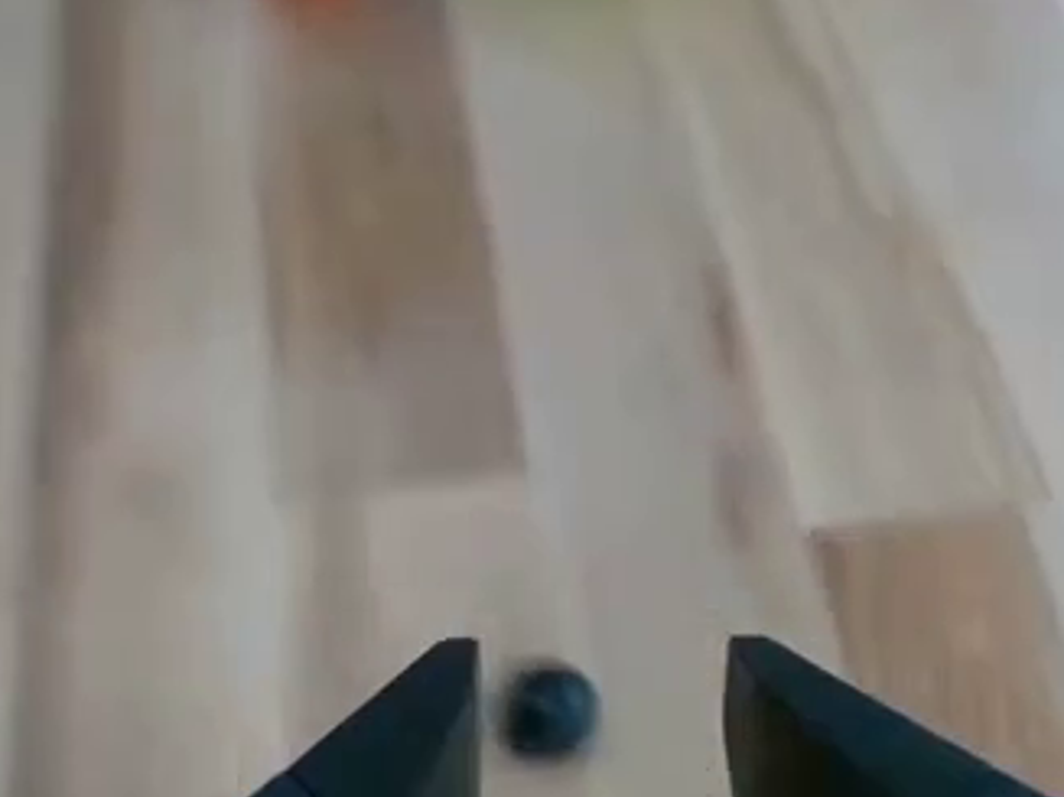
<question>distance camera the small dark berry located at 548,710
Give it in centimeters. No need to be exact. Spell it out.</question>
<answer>Sixteen centimetres</answer>
